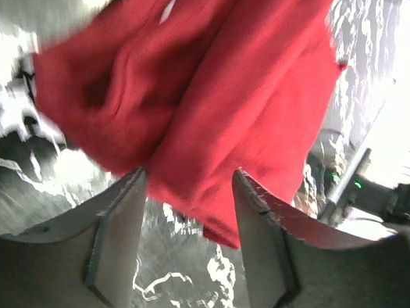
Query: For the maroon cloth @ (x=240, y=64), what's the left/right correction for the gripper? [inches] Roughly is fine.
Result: right by 1in
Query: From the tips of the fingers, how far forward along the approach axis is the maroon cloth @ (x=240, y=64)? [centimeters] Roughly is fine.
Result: 6cm
